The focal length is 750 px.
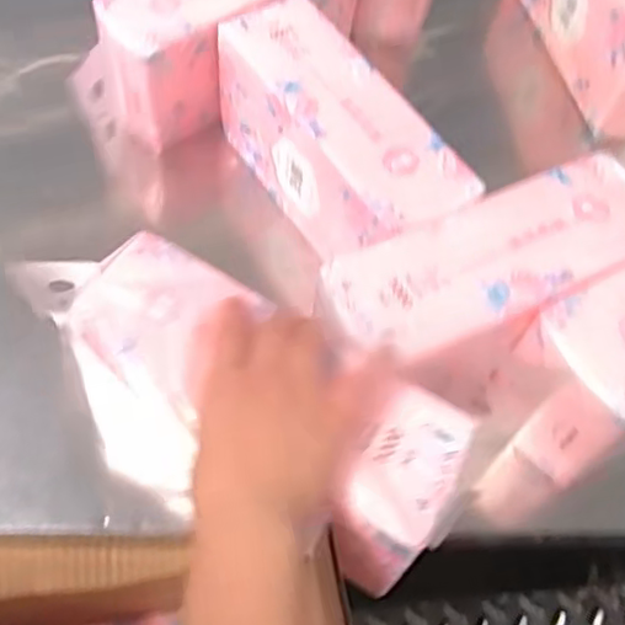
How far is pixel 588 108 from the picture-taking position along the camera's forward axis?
0.73 m

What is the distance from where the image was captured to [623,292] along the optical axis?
0.52 m

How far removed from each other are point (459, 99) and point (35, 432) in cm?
76.0

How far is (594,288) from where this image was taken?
51.8 centimetres

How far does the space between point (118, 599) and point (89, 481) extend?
0.16 m

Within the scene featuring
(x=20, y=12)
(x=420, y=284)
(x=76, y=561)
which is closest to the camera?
(x=420, y=284)

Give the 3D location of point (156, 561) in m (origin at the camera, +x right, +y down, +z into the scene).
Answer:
(-0.112, 0.175, 0.558)

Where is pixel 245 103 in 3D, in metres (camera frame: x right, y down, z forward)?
(-0.059, -0.184, 0.643)

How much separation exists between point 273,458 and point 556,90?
57.2 cm

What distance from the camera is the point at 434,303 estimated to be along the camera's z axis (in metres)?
0.50

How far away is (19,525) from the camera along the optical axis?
533mm

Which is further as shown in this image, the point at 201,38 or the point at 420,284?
the point at 201,38

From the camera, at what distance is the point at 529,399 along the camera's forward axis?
0.54 meters

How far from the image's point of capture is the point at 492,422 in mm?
575

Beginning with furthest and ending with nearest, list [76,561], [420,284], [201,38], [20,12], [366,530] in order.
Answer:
[20,12] > [201,38] > [76,561] > [420,284] > [366,530]

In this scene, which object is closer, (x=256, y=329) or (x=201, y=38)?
(x=256, y=329)

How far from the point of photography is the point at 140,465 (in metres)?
0.67

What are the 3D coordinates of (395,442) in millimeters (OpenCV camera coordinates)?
(47, 73, 454)

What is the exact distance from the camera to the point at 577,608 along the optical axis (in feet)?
2.73

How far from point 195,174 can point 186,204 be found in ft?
0.12

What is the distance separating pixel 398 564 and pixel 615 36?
0.50 metres

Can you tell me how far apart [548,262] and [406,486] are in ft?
0.61

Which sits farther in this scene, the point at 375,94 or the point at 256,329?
the point at 375,94
